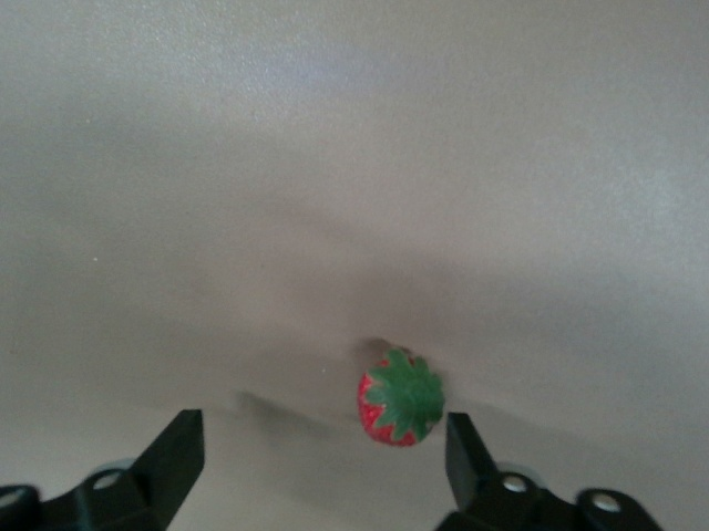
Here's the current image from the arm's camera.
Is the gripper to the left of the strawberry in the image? yes
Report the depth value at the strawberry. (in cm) around 14.1cm
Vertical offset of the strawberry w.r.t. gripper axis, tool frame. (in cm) 2.1cm up
